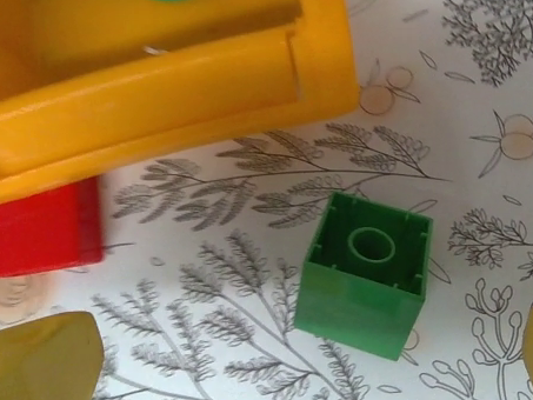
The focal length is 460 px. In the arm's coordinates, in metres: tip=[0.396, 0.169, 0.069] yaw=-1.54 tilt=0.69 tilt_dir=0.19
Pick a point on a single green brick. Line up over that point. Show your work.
Single green brick: pixel (365, 274)
Where the gripper would land: (326, 316)
Error right in the image ~ 0.010 m
Error up in the image ~ 0.010 m
Image right, in the arm's axes = (cos(yaw), sin(yaw)) = (cos(-1.54), sin(-1.54)) = (0.031, -1.000)
Image up, in the arm's axes = (-sin(yaw), cos(yaw)) = (1.000, 0.031)
Move = error right * image right + error up * image up = 0.010 * (0.031, -1.000) + 0.010 * (1.000, 0.031) = (0.010, -0.010) m
New position = tip + move = (0.396, 0.169) + (0.010, -0.010) = (0.406, 0.159) m
Distance to move = sqrt(0.010**2 + (-0.010)**2) = 0.014 m
Lined up to begin with (within 0.02 m)? 0.014 < 0.02, so yes
